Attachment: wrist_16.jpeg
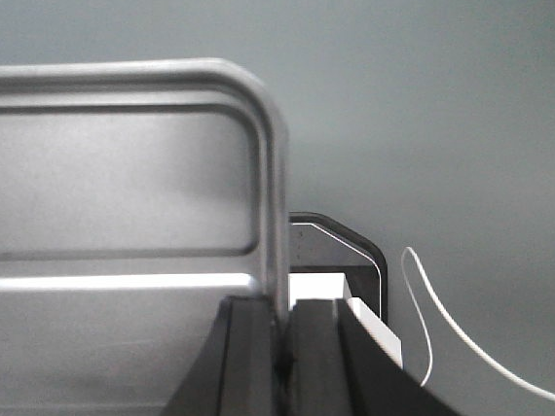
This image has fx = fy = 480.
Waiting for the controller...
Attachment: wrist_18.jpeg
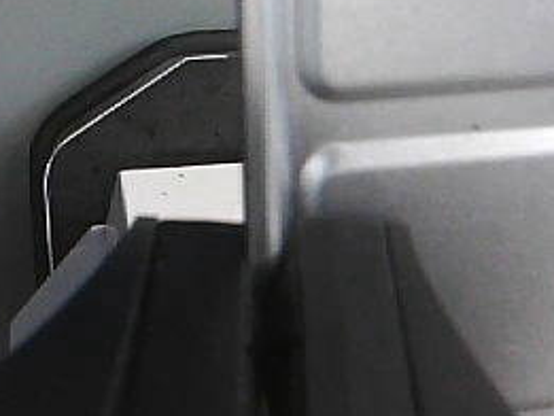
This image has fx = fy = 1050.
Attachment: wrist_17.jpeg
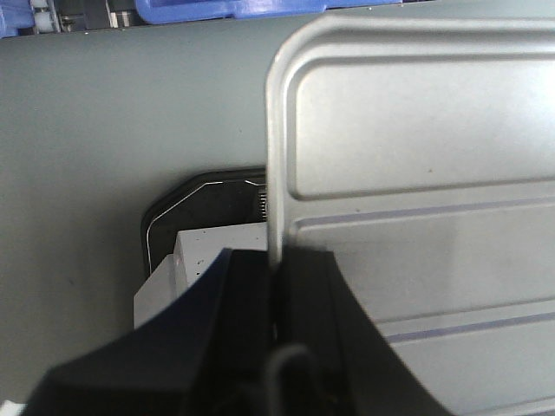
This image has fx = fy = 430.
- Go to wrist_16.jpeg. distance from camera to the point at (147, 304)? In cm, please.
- 13.8cm.
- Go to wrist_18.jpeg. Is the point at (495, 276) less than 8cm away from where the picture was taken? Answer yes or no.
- No.
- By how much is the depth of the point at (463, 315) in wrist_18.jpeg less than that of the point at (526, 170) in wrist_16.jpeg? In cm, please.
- 75.9cm.
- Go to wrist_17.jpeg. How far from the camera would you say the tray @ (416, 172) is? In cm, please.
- 14.0cm.
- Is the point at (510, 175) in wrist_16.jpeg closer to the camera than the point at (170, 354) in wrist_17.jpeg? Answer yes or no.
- No.
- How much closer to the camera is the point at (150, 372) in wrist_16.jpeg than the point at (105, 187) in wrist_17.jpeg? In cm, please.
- 76.3cm.
